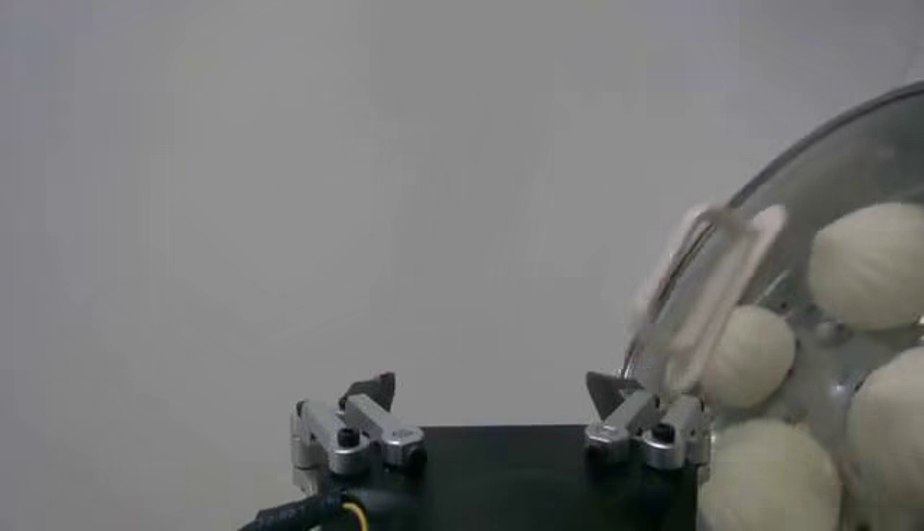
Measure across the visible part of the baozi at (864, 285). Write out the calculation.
Physical size ≈ 7.1 cm
Edges: (864, 208), (864, 329)
Apparent size = 329 - 208 = 121 px
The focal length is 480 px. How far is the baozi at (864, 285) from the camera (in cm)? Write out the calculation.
Depth = focal length * physical size / apparent size = 480 * 7.1 / 121 = 28.2 cm
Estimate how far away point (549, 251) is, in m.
0.606
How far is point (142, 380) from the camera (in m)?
0.579
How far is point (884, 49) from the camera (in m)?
0.638
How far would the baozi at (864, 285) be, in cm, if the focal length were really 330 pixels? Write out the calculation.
Depth = focal length * physical size / apparent size = 330 * 7.1 / 121 = 19.4 cm
